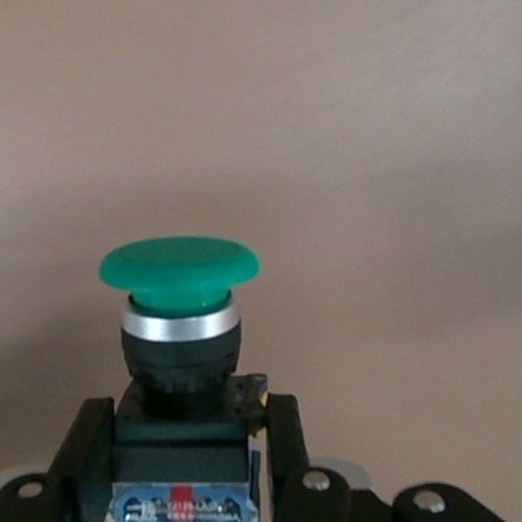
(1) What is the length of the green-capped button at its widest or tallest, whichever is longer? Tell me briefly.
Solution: Roughly 34 millimetres at its longest.
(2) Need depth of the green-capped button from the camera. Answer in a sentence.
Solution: It's 140 millimetres away.
